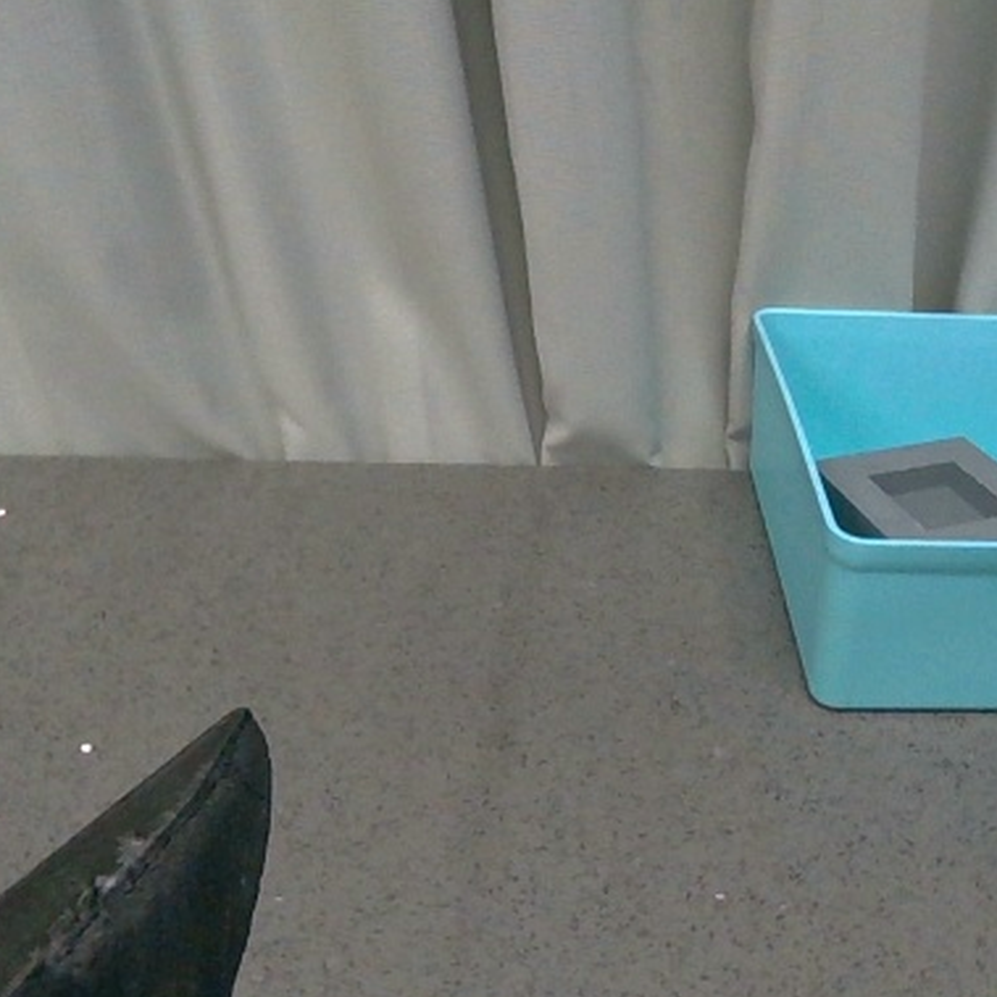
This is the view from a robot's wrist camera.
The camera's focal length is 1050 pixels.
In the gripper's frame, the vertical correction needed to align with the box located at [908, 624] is 186mm down.
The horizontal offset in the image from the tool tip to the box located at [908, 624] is 123mm right.
